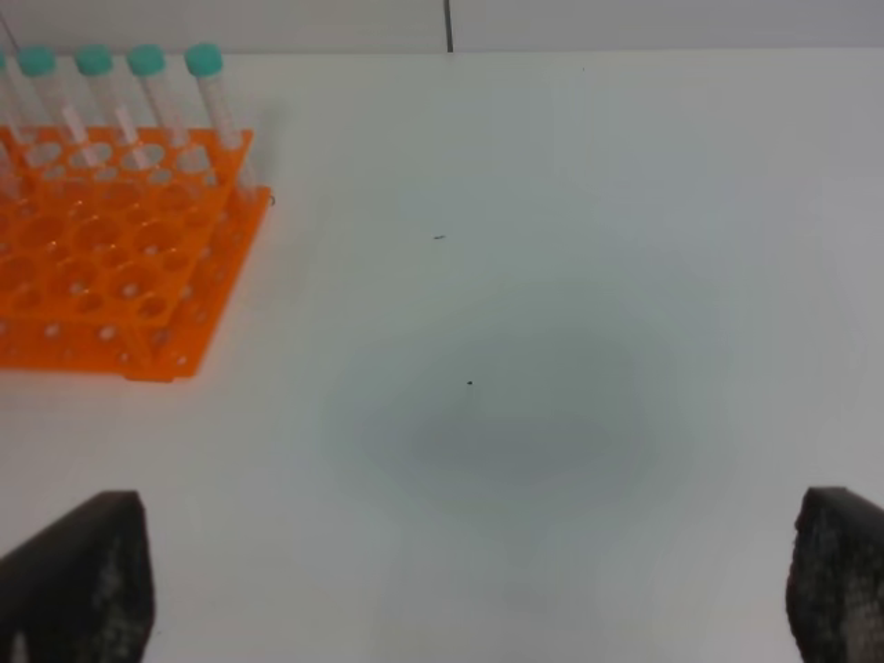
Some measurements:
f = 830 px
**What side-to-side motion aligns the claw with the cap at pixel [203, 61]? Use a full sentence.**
The left/right displacement of the cap at pixel [203, 61] relative to the tool tip is 0.141 metres left.

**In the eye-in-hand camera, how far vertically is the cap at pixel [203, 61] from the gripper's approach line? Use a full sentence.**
In the gripper frame, the vertical correction needed to align with the cap at pixel [203, 61] is 0.035 metres up.

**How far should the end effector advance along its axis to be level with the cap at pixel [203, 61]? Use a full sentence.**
The remaining forward travel before the fingers are even with the cap at pixel [203, 61] is 0.417 metres.

